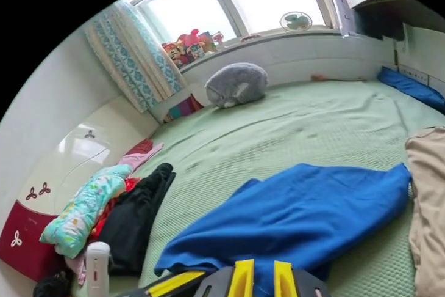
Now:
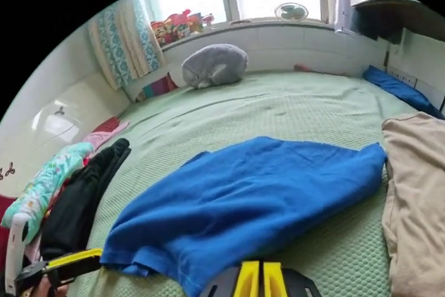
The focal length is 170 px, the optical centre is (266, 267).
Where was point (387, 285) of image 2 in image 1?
[414, 291]
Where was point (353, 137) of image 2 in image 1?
[381, 156]
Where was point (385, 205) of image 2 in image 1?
[412, 222]
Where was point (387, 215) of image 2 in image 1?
[413, 231]
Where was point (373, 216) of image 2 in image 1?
[402, 232]
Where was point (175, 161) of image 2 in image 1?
[225, 186]
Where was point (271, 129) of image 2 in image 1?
[307, 153]
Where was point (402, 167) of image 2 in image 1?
[424, 186]
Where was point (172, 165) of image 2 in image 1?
[223, 191]
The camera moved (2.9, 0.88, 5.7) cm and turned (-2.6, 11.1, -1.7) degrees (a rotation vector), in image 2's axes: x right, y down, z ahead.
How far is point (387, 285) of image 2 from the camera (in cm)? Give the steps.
In image 1: (414, 291)
Lens distortion: too large to triangulate
Estimated depth ≈ 17.2 cm
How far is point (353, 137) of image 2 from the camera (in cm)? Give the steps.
In image 1: (381, 156)
Lens distortion: too large to triangulate
Estimated depth ≈ 26.4 cm
